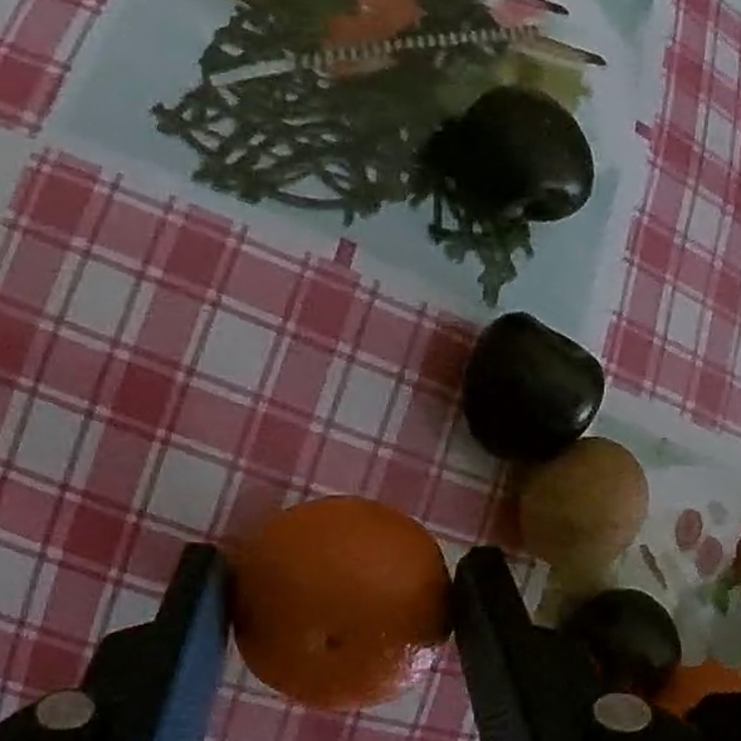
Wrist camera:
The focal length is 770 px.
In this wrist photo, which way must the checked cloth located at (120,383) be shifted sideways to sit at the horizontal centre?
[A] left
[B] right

[B] right

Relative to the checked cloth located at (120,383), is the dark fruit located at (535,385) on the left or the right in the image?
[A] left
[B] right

[B] right

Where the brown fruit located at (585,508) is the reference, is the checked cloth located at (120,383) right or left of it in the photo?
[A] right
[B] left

[B] left

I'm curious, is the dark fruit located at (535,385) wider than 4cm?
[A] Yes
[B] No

[B] No

